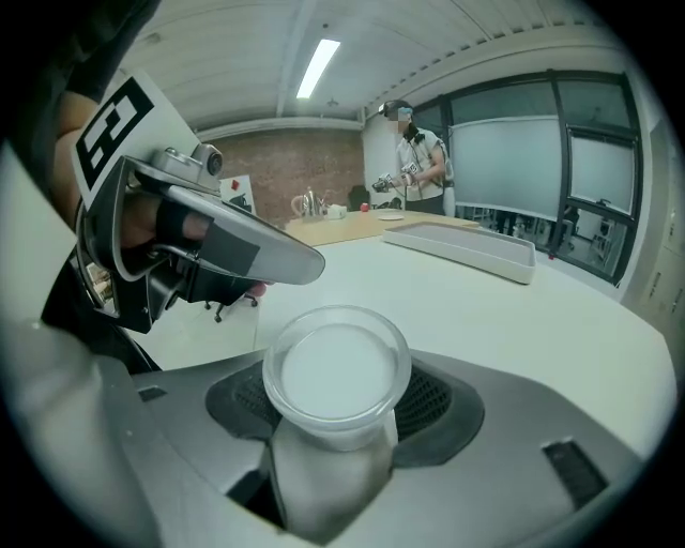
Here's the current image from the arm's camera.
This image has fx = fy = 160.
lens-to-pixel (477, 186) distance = 68.8 inches
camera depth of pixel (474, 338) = 5.5 inches
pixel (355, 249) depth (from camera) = 17.0 inches
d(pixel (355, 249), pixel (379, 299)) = 9.0 inches
